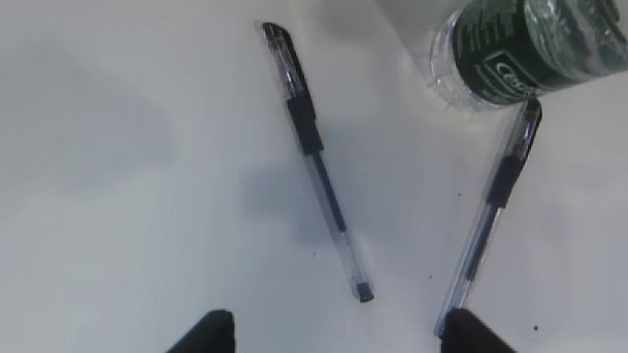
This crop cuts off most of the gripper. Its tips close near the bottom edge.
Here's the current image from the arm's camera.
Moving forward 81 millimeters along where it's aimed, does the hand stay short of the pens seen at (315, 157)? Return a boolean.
true
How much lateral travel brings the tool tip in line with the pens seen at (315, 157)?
Approximately 0.01 meters to the left.
